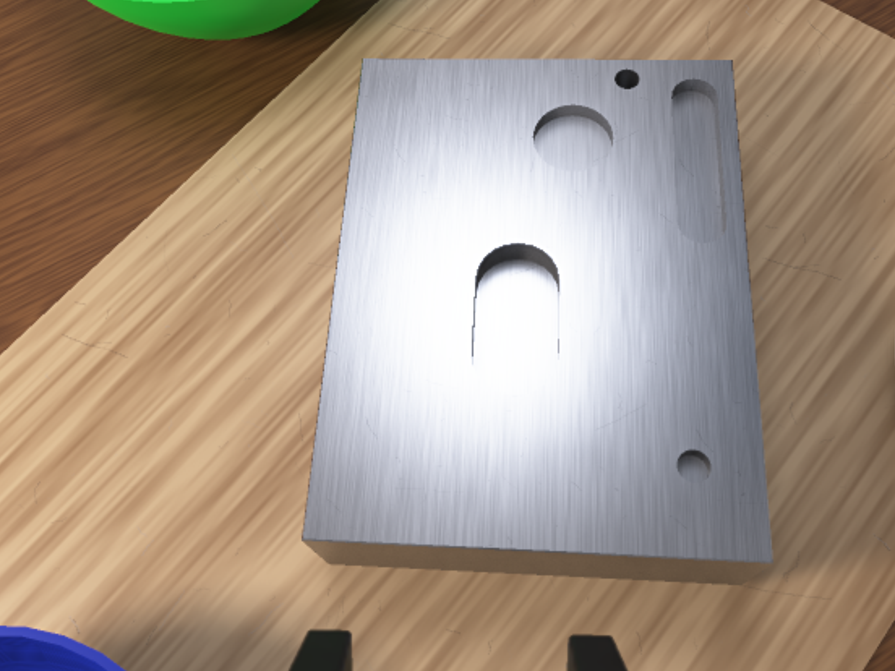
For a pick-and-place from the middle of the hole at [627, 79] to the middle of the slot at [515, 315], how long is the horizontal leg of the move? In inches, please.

4.5 inches

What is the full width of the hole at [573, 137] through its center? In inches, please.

1.2 inches

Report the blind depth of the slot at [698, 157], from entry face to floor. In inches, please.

0.3 inches

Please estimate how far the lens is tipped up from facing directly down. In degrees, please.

23°

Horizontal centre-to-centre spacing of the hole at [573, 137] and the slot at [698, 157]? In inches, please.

1.9 inches

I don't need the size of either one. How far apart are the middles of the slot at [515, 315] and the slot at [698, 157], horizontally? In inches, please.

3.8 inches

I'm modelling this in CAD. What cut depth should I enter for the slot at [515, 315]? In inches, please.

0.5 inches

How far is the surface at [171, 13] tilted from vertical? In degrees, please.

14°

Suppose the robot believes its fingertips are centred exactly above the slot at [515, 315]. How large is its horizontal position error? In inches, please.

5.1 inches

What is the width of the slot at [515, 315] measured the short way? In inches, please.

1.2 inches

